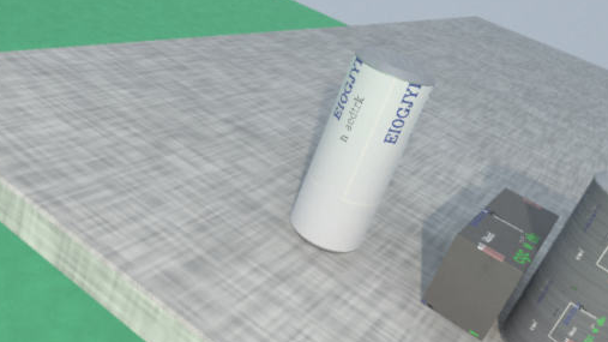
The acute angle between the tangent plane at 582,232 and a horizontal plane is 90°.
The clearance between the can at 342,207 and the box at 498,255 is 2.1 inches.
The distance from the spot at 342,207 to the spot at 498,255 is 3.8 inches.
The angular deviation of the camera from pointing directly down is 66°.
